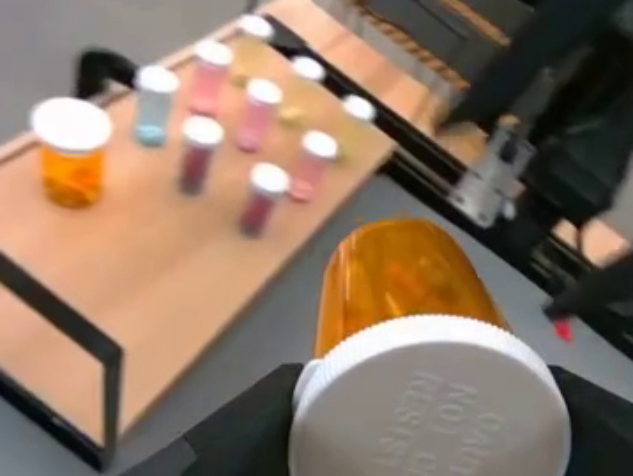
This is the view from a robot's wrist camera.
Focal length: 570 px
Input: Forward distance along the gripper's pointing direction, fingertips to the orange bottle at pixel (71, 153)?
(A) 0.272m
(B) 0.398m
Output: A
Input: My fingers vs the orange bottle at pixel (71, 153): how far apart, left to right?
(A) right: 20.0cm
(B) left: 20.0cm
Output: B
